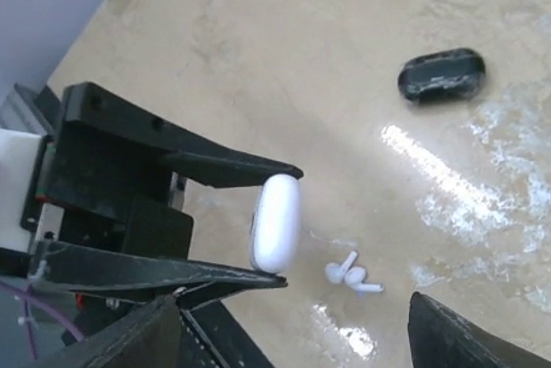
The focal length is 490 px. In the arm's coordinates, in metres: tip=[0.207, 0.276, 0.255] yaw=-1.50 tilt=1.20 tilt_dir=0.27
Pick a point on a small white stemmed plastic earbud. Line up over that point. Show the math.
Small white stemmed plastic earbud: pixel (334, 271)
Where the gripper would land: (443, 349)
Error right in the picture ≈ -0.078 m
Error up in the picture ≈ 0.063 m
Picture right, in the arm's axes = (cos(yaw), sin(yaw)) = (cos(-1.50), sin(-1.50)) = (0.071, -0.997)
Picture up, in the arm's axes = (-sin(yaw), cos(yaw)) = (0.997, 0.071)
Move = error right × picture right + error up × picture up = -0.078 × (0.071, -0.997) + 0.063 × (0.997, 0.071) = (0.057, 0.082) m
Target = tip + move = (0.207, 0.276) + (0.057, 0.082) = (0.264, 0.358) m
Length of the move = √(0.057² + 0.082²) = 0.100 m
Lined up before moving (within 0.02 m)? 0.100 ≥ 0.02, so no
